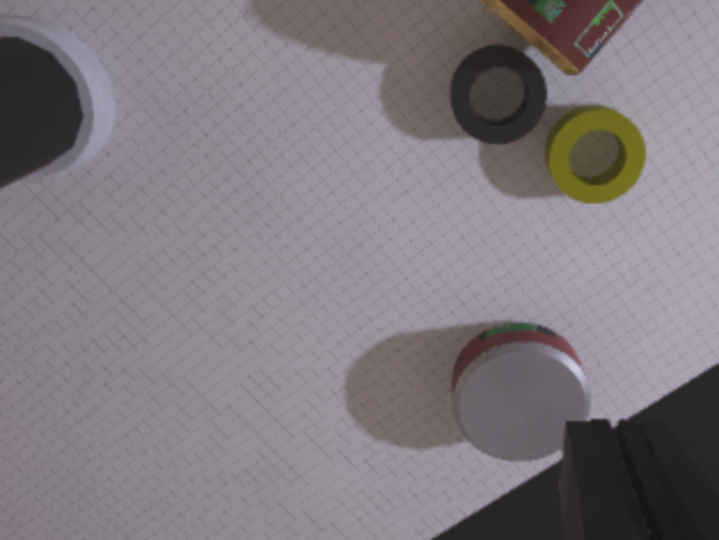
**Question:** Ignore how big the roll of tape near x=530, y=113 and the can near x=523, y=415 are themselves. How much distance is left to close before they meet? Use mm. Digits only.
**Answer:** 117

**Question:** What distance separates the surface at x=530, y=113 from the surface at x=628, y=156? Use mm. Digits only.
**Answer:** 61

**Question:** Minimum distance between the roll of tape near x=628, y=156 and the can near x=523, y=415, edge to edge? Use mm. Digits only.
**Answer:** 87

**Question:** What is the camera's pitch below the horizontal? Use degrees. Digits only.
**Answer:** 67

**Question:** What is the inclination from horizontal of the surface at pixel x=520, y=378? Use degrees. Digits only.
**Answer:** 0

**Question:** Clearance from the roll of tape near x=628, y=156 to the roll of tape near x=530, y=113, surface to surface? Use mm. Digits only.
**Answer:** 12

